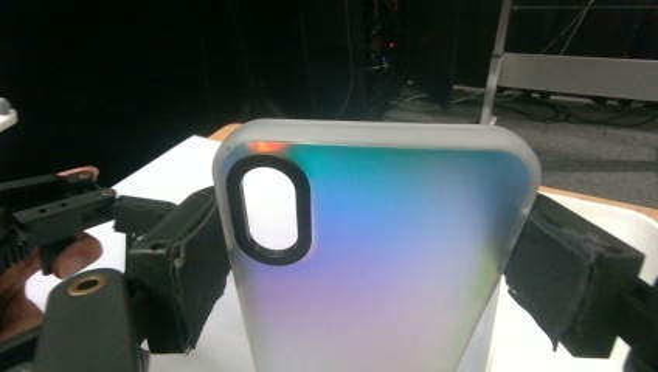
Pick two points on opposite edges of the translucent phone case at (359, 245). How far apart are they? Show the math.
Physical size ≈ 6.5 cm
Edge pixels: (228, 245), (512, 245)
Size in pixels = 512 - 228 = 284 px
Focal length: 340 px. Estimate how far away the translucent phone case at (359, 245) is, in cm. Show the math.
Depth = focal length × physical size / size in pixels = 340 × 6.5 / 284 = 7.8 cm
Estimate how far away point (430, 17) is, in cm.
167.5
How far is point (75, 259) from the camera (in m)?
0.191
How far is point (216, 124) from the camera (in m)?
1.576
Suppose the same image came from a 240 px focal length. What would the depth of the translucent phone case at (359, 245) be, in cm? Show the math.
Depth = focal length × physical size / size in pixels = 240 × 6.5 / 284 = 5.5 cm
